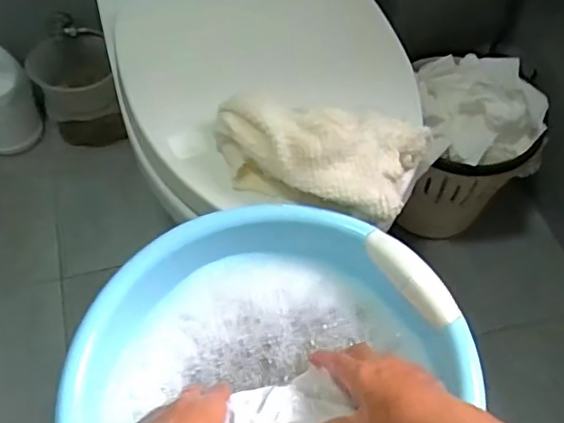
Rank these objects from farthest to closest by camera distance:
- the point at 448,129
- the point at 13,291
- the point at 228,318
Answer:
the point at 13,291
the point at 448,129
the point at 228,318

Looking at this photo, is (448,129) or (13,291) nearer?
(448,129)

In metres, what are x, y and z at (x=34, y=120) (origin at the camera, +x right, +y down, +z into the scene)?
(-0.489, -0.180, 1.190)

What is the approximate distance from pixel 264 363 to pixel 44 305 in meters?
0.602

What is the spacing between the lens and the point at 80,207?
119.6 cm

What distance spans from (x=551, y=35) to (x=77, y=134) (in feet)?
3.109

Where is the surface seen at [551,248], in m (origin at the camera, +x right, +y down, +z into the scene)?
(0.513, 0.070, 1.104)

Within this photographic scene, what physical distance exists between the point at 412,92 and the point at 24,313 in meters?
0.746

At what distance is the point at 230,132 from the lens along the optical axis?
2.017 ft

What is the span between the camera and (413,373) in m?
0.466

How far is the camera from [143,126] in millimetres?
683

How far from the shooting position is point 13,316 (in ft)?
3.361

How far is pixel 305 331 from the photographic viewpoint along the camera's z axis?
580mm

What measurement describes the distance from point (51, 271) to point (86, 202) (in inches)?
7.33

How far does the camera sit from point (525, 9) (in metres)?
0.973

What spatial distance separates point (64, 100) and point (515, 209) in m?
0.892

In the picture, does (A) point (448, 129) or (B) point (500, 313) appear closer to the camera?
(A) point (448, 129)

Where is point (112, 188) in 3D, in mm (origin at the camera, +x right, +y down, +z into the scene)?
(-350, -48, 1239)

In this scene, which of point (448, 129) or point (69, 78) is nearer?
point (448, 129)

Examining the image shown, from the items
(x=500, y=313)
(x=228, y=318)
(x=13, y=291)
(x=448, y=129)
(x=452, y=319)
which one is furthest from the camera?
(x=500, y=313)

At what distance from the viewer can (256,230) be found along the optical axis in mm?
612

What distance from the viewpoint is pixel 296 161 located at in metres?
0.580

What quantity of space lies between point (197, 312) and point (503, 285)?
789 millimetres
